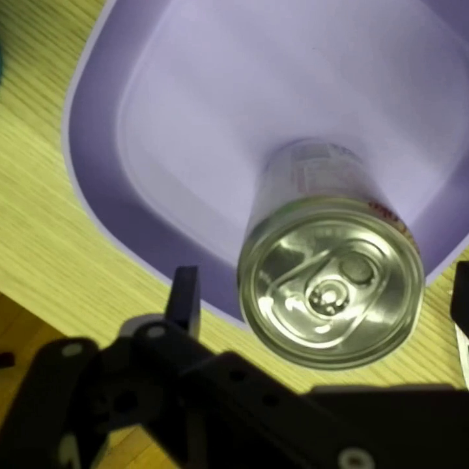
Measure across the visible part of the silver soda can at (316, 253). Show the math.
Physical size ≈ 5.3 cm
Endpoints: (247, 235), (424, 283)
Size in pixels = sqrt((424 - 247)^2 + (283 - 235)^2) = 183 px
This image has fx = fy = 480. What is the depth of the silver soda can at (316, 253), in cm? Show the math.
Depth = focal length * physical size / size in pixels = 480 * 5.3 / 183 = 13.9 cm
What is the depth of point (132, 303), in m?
0.273
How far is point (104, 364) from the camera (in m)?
0.107
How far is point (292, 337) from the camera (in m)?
0.140
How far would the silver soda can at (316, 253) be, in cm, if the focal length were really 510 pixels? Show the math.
Depth = focal length * physical size / size in pixels = 510 * 5.3 / 183 = 14.8 cm
